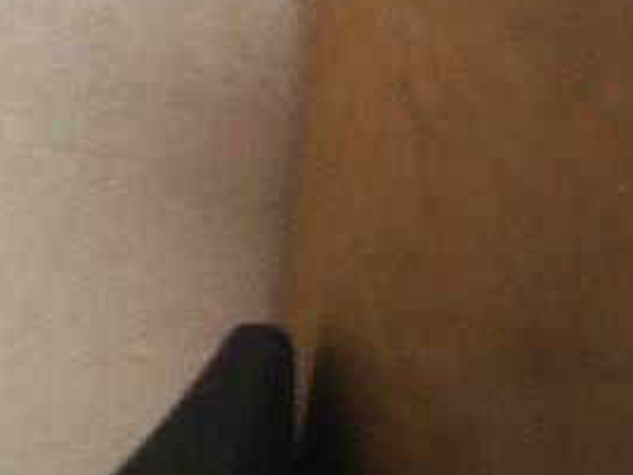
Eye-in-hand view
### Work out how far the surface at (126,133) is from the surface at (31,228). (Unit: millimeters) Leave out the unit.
20

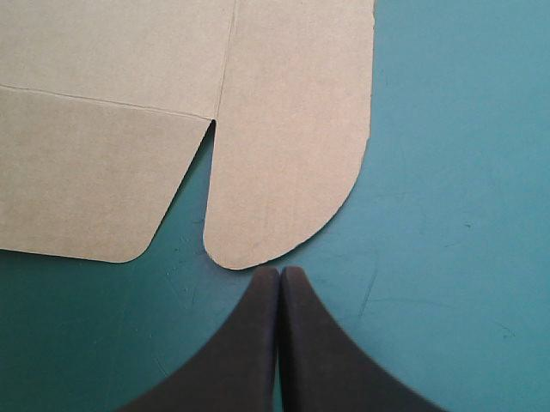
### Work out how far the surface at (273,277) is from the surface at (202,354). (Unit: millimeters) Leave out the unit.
36

